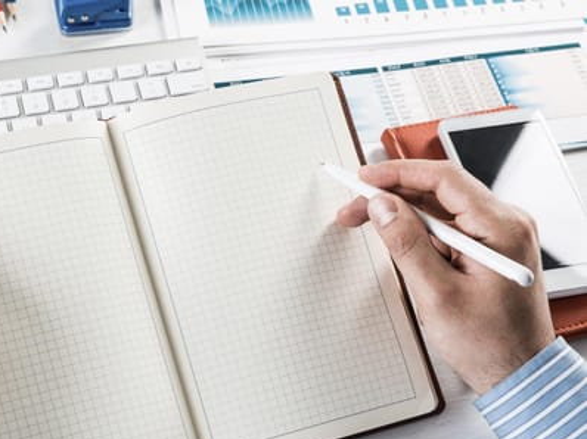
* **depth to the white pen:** 22.5 inches
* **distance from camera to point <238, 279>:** 23.7 inches
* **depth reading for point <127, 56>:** 27.5 inches
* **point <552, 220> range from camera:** 26.2 inches
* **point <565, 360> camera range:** 23.3 inches
